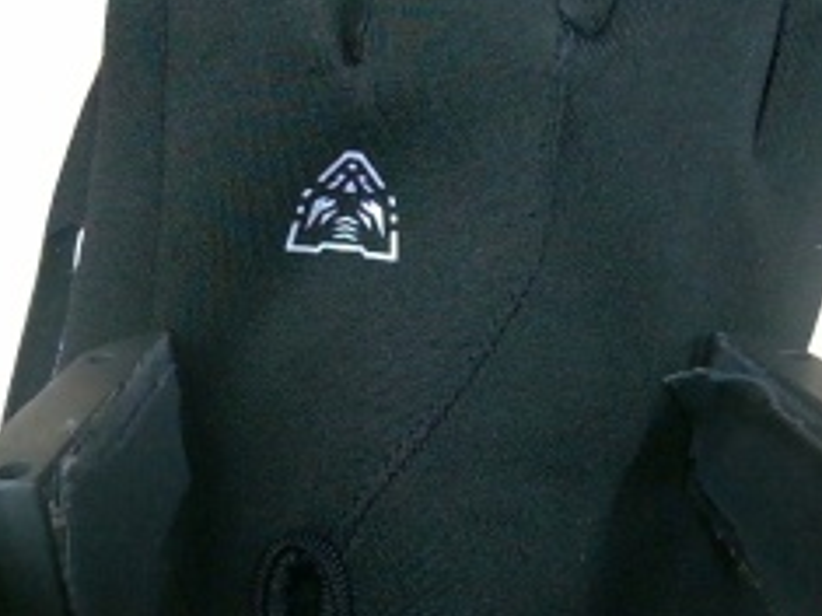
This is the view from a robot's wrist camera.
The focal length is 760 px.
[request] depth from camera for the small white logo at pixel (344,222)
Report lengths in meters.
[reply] about 0.09 m
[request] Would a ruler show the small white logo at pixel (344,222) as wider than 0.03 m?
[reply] nope
